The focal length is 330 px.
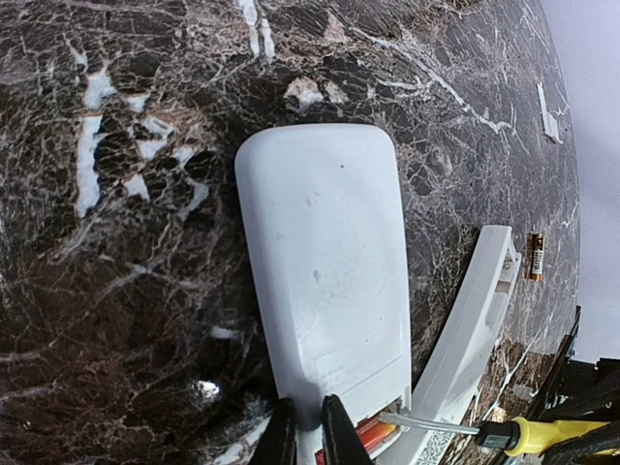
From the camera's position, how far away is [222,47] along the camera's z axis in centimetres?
9.0

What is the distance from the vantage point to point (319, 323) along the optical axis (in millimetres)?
90

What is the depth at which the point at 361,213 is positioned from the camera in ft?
0.319

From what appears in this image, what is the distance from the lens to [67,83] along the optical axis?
6.6 centimetres

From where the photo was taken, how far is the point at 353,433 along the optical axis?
6.9cm

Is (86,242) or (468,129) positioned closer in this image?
(86,242)

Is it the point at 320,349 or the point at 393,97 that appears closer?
the point at 320,349

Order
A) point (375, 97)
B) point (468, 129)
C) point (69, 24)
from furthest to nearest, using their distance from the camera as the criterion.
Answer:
point (468, 129), point (375, 97), point (69, 24)

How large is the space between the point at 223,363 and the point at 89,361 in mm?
40

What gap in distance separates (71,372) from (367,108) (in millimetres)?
136

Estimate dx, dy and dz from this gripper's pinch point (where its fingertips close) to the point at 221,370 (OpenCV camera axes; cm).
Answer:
(-2.7, -1.2, 0.1)

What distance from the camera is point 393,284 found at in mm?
108

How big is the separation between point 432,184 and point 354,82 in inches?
2.51

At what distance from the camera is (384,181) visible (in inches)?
4.03

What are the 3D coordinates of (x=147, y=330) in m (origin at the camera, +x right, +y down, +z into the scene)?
(-0.042, 0.026, 0.081)

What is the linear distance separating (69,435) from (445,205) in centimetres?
18.2

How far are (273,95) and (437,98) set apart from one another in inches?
4.00

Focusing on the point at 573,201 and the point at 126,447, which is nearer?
the point at 126,447

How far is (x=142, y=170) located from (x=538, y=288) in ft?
1.158

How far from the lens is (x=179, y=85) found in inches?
3.29

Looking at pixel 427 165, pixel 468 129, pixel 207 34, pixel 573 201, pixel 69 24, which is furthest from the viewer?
pixel 573 201

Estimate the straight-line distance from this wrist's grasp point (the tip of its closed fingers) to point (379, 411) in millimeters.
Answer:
40

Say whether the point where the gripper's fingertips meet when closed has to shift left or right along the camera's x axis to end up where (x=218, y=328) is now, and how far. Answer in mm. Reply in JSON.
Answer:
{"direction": "left", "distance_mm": 27}

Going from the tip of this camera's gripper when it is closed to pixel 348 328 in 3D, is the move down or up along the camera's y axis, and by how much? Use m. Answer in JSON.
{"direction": "up", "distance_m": 0.025}

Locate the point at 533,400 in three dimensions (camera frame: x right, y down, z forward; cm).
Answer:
(30.9, 22.2, 33.0)

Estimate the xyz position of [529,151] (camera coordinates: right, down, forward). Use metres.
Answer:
(0.211, -0.076, 0.252)

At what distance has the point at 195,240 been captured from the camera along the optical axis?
0.089 meters
